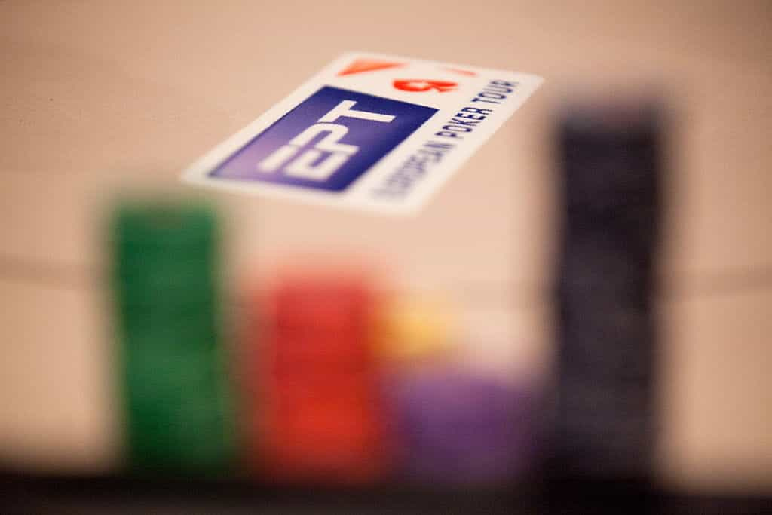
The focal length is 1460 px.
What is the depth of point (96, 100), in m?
0.74
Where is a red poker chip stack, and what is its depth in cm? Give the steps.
Location: (320, 382)
Edges: (317, 276), (323, 481)
Apparent size = √((323 − 317)² + (481 − 276)²) = 205 px
Actual size ≈ 6.4 cm
Distance from the camera = focal length × actual size ÷ apparent size = 1460 × 6.4 ÷ 205 = 45.6 cm
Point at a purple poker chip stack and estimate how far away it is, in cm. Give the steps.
Location: (461, 428)
Edges: (394, 410), (532, 446)
Apparent size = √((532 − 394)² + (446 − 410)²) = 143 px
Actual size ≈ 4.7 cm
Distance from the camera = focal length × actual size ÷ apparent size = 1460 × 4.7 ÷ 143 = 48.0 cm
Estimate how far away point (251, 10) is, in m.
0.89
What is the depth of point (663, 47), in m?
0.81
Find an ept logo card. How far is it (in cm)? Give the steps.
Location: (368, 133)
Edges: (183, 179), (538, 87)
Apparent size = √((538 − 183)² + (179 − 87)²) = 367 px
Actual size ≈ 17.2 cm
Distance from the camera = focal length × actual size ÷ apparent size = 1460 × 17.2 ÷ 367 = 68.4 cm
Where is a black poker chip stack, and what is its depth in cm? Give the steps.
Location: (608, 291)
Edges: (601, 479), (611, 105)
Apparent size = √((611 − 601)² + (479 − 105)²) = 374 px
Actual size ≈ 11.8 cm
Distance from the camera = focal length × actual size ÷ apparent size = 1460 × 11.8 ÷ 374 = 46.1 cm
